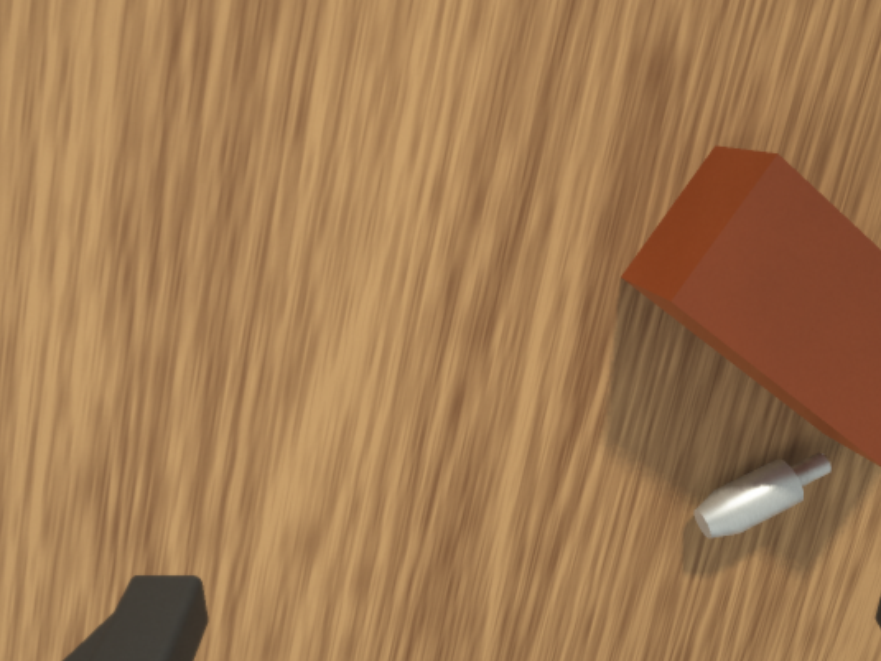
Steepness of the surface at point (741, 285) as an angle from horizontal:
0 deg
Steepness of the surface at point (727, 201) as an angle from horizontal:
90 deg
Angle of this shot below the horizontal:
70 deg
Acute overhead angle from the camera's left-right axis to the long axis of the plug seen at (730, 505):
21 deg
